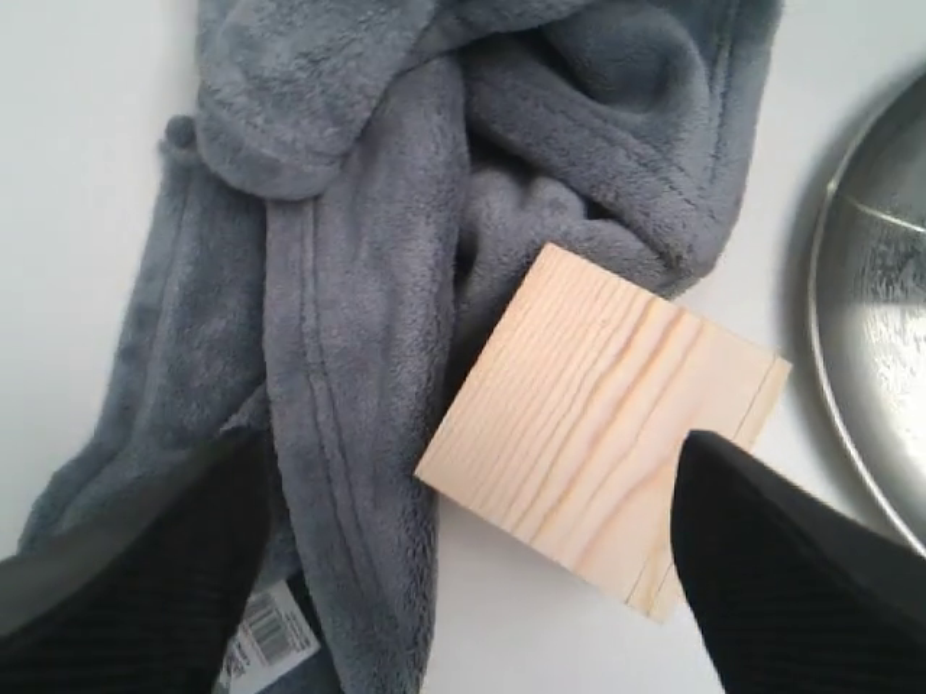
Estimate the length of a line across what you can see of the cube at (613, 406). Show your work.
Physical size ≈ 8.1 cm
Opposite edges: (539, 552), (667, 301)
Apparent size = √((667 - 539)² + (552 - 301)²) = 282 px
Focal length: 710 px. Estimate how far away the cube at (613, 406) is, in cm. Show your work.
Depth = focal length × physical size / apparent size = 710 × 8.1 / 282 = 20.4 cm
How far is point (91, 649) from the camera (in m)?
0.067
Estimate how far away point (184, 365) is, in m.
0.299
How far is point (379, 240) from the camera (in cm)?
25.0
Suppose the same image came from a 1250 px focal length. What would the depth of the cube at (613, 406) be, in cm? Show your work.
Depth = focal length × physical size / apparent size = 1250 × 8.1 / 282 = 35.9 cm
